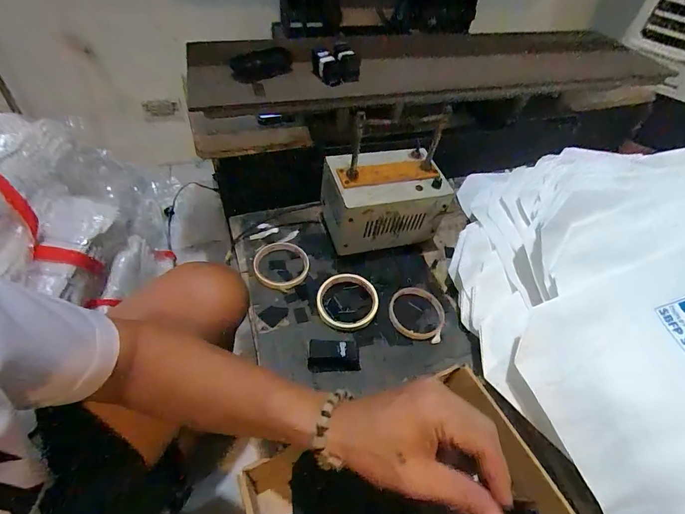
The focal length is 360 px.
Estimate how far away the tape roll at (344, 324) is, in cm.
52.9
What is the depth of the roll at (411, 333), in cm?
54.2
